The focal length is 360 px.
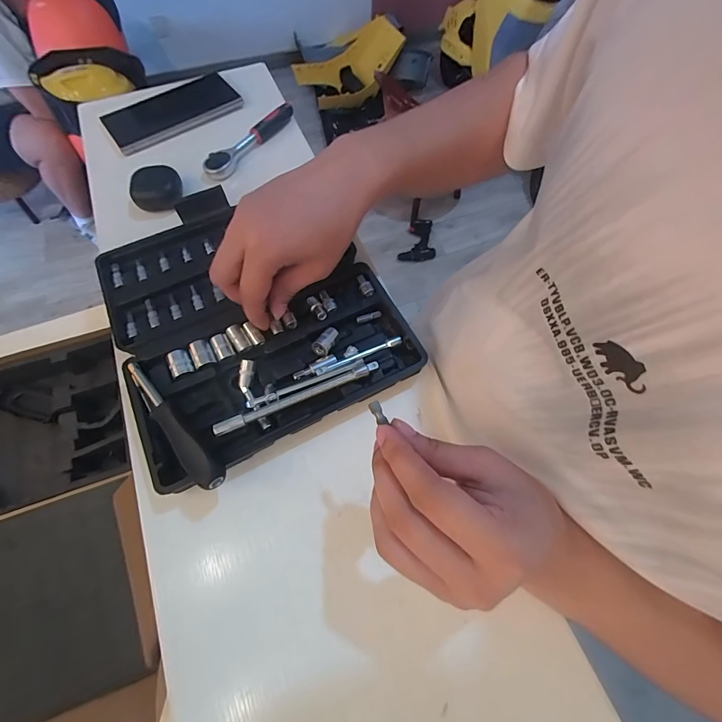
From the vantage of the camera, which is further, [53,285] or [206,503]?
[53,285]

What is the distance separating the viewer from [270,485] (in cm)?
27.7

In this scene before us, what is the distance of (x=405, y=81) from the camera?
2.083m

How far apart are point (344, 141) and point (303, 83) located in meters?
2.370

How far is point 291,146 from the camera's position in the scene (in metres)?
0.459

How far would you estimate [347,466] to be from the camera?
0.280m

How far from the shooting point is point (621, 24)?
0.176 m

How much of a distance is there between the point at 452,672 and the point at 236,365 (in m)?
0.266

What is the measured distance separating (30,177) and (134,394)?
1927mm

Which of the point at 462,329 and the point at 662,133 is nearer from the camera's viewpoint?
the point at 662,133

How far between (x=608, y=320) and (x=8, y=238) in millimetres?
2378

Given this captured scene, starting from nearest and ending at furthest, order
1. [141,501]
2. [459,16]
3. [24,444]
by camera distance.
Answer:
[141,501]
[24,444]
[459,16]

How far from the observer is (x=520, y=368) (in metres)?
0.246

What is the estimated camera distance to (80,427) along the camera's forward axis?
55.9cm

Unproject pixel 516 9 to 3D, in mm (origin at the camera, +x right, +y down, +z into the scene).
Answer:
(729, -1647, 1694)

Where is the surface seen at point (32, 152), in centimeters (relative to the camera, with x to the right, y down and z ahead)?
(-115.6, -73.2, 127.4)

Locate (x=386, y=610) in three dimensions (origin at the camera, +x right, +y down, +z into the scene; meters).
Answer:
(0.017, 0.166, 0.240)

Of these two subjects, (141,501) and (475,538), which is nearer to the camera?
(475,538)

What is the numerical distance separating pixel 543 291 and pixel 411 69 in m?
2.448

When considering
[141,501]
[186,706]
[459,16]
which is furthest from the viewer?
[459,16]

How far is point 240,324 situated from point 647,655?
36.6 centimetres

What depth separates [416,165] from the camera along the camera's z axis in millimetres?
281

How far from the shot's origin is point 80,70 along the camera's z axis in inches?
40.23
